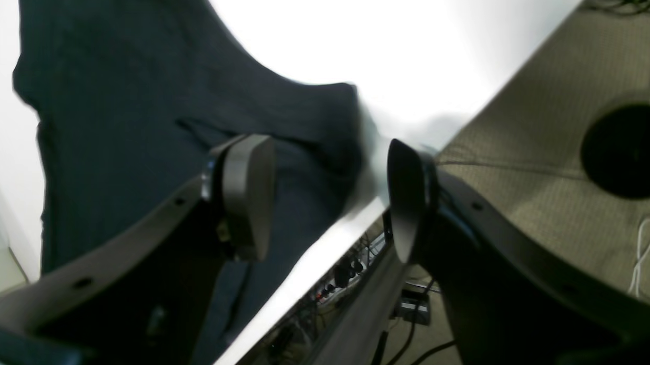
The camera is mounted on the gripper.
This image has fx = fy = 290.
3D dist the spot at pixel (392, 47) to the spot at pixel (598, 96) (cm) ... 76.5
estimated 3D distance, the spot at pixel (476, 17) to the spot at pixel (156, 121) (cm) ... 25.7
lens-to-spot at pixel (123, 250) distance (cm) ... 6.2
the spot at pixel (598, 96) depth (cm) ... 63.3
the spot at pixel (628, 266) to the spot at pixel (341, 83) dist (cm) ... 93.7
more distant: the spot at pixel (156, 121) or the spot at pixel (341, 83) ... spot at pixel (156, 121)
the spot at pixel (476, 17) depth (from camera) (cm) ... 12.7
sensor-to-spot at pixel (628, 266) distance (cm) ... 68.4
